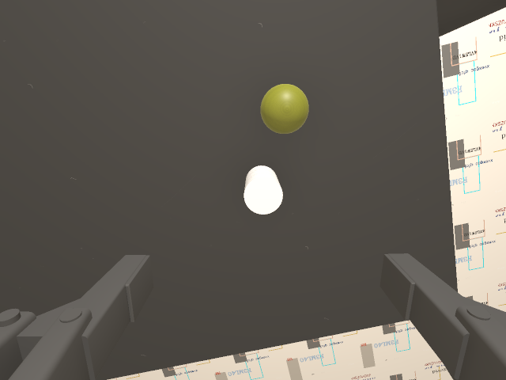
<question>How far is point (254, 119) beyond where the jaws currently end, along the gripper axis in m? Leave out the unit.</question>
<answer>0.171</answer>
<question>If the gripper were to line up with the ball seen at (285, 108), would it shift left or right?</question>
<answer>right</answer>
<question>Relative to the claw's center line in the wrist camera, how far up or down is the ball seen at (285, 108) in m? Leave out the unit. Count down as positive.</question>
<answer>-0.059</answer>
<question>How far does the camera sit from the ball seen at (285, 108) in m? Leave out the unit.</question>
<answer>0.216</answer>
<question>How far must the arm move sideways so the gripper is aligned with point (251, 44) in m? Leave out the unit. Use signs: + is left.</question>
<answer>+0.006</answer>
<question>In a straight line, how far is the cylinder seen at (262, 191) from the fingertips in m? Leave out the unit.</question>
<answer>0.116</answer>
